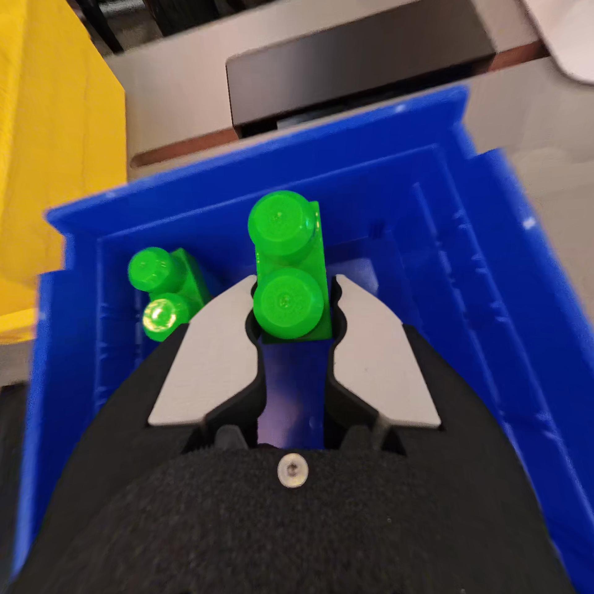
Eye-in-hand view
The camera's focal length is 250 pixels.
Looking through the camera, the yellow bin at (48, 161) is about 6.8 in away.
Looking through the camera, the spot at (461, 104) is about 4.4 in away.
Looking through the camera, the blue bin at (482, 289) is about 4.7 in away.
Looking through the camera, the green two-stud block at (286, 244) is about 3.7 in away.
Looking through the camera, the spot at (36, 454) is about 4.0 in away.
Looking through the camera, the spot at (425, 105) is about 4.4 in away.
